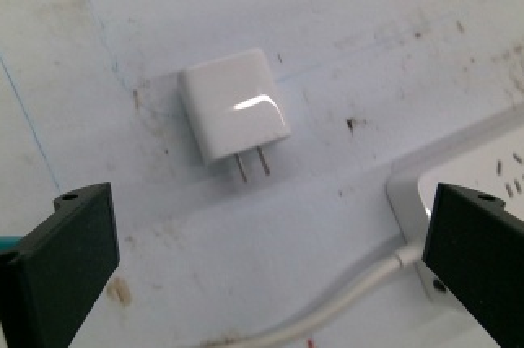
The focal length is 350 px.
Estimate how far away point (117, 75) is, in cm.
19.3
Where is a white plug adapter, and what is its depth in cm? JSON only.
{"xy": [230, 101], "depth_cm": 17.6}
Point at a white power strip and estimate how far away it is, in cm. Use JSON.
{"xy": [518, 160], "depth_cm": 20.1}
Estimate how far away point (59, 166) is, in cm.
18.6
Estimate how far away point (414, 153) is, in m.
0.221
